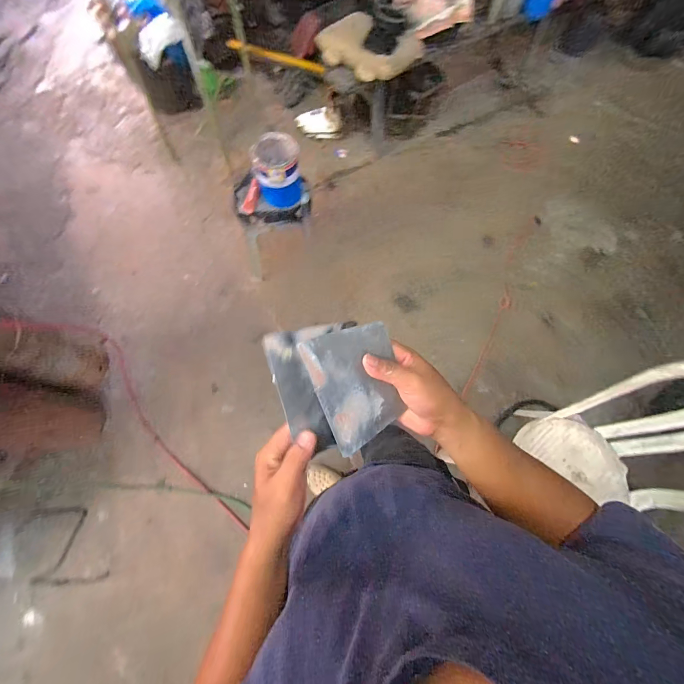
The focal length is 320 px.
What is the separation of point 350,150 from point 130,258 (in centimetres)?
146.5

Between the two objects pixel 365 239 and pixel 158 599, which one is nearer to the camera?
pixel 158 599

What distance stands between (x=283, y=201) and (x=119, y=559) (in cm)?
163.6

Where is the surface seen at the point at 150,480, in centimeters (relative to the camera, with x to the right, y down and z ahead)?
(-84.4, 61.3, 140.3)

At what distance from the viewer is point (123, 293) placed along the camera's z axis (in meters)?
1.669

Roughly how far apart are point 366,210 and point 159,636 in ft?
7.349

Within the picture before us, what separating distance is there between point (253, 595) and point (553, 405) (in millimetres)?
1671

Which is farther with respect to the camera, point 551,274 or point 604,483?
point 551,274

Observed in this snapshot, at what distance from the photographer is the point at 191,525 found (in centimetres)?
142.5

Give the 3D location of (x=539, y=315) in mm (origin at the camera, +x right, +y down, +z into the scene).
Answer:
(1088, -144, 1749)

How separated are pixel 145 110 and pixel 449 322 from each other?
86.14 inches

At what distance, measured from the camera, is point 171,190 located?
6.006ft

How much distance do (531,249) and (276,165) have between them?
1445 millimetres

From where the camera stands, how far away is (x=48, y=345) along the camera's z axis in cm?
130.5

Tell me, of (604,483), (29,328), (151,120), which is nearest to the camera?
(604,483)

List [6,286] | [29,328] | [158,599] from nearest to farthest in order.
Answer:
[29,328] → [158,599] → [6,286]

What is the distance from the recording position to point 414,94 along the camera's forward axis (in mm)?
1867

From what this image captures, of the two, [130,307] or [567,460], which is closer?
[567,460]

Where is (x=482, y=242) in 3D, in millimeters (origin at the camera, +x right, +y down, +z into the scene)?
(799, -565, 1807)

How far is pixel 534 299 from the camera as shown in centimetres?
175.8

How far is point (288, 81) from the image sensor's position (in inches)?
84.70

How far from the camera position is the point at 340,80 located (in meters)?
1.790

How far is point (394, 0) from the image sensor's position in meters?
1.553
